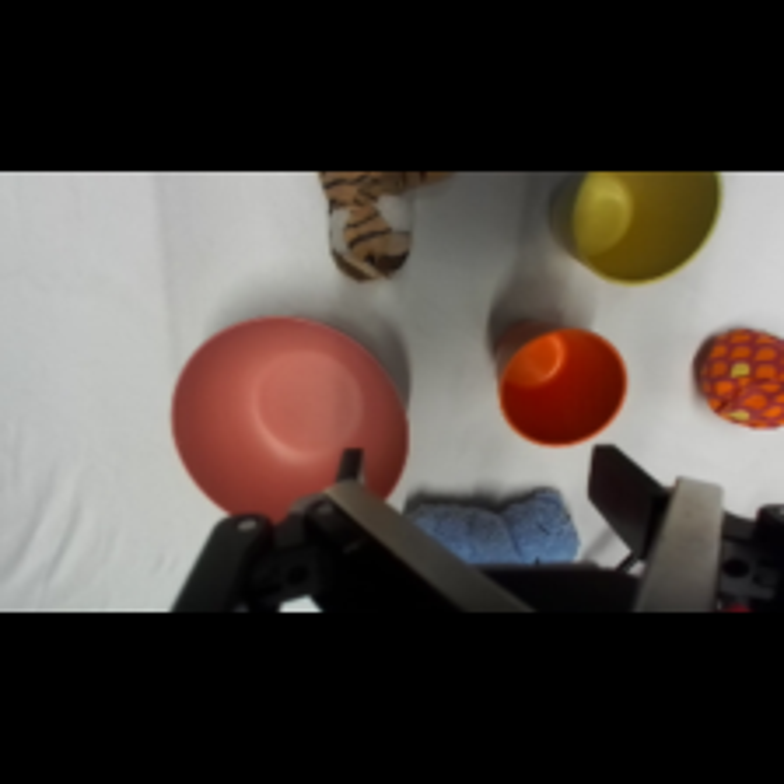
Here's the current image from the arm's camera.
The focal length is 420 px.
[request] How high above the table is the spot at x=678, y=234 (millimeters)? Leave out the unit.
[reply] 54
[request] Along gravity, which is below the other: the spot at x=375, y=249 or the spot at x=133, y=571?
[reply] spot at x=133, y=571
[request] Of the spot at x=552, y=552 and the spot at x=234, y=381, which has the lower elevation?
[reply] spot at x=234, y=381
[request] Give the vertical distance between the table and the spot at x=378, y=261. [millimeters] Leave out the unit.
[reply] 49
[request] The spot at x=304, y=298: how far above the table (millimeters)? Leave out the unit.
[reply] 0
